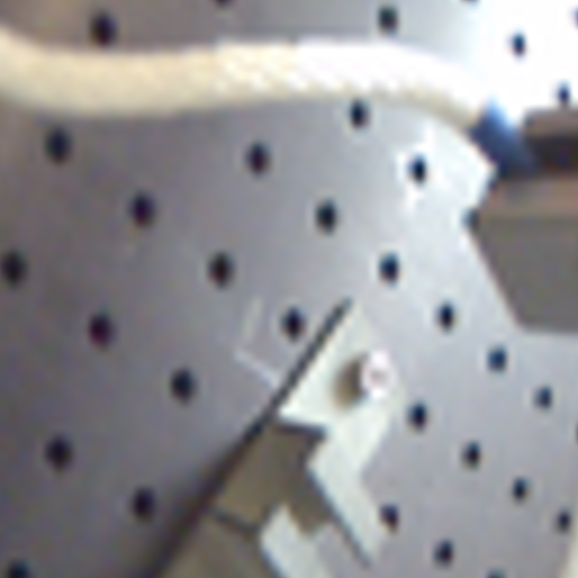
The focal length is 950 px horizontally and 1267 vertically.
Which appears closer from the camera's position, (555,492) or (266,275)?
(266,275)

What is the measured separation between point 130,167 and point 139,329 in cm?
3.0

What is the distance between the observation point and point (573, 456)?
0.324m

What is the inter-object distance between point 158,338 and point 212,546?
4.3 cm

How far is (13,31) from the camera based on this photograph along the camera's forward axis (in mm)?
216

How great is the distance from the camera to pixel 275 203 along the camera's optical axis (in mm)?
257

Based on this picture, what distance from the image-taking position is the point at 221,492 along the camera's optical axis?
9.68 inches

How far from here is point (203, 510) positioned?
9.66 inches

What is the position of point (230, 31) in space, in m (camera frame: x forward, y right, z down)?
(0.248, -0.016, -0.051)

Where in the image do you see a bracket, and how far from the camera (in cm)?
(275,537), 22.4 cm

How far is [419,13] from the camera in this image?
0.284 metres

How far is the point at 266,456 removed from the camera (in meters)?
0.243

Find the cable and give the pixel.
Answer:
(185, 76)

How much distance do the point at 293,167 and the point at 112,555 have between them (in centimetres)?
9.2

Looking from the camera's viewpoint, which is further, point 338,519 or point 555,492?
point 555,492

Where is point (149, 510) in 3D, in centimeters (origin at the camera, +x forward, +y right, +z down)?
(24.8, -3.7, 4.4)

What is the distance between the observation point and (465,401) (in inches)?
11.61

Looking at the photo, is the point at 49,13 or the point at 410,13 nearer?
the point at 49,13

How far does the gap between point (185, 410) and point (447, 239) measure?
9.6 centimetres
